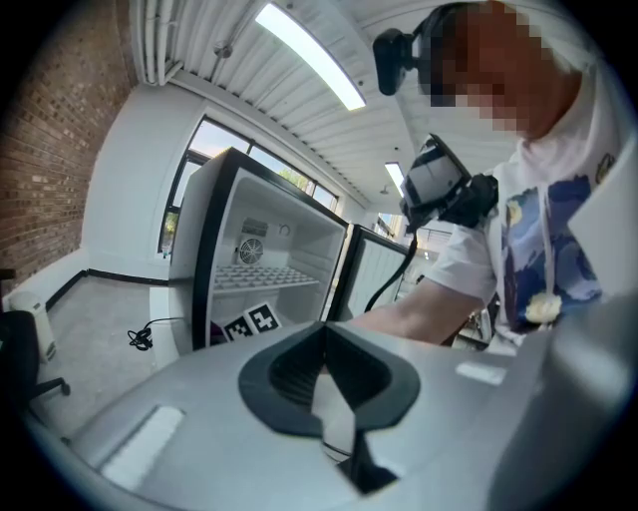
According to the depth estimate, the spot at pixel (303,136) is 2.17 m from the camera.
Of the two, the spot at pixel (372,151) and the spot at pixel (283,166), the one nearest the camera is the spot at pixel (372,151).
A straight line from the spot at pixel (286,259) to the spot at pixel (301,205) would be 0.31 m long.
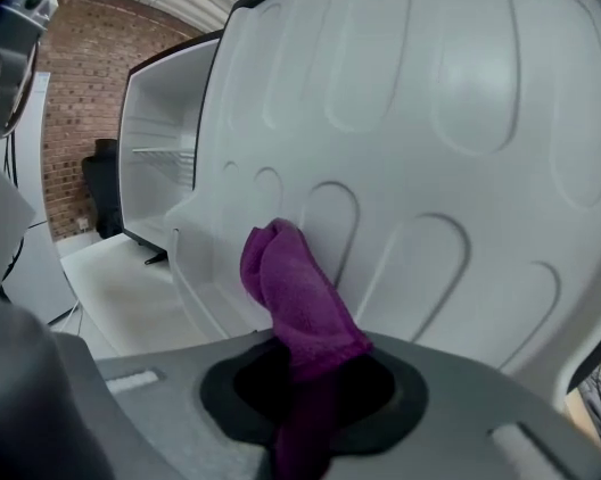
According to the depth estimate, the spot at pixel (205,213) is 0.18 m from the camera.
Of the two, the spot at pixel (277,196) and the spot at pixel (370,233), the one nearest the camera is the spot at pixel (370,233).
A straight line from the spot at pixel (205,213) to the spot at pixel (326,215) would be 0.15 m long.
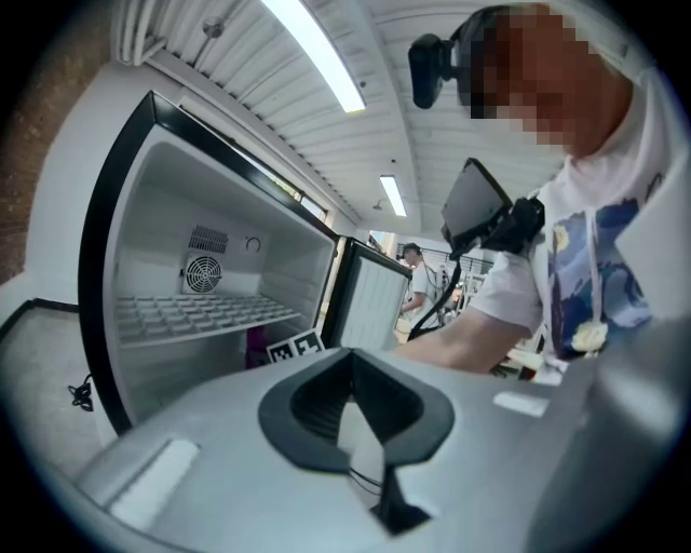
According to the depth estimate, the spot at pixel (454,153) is 1.43 m from the camera.
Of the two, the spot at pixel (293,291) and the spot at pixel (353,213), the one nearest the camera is the spot at pixel (293,291).
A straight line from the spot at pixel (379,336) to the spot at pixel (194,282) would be 0.56 m long.
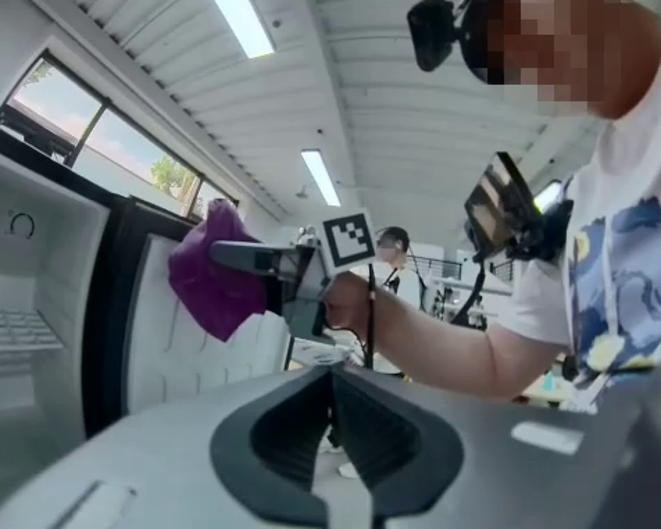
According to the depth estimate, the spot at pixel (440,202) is 2.79 m from the camera.
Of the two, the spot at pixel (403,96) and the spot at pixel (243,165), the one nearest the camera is the spot at pixel (403,96).
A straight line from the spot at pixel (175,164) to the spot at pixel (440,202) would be 3.72 m long.
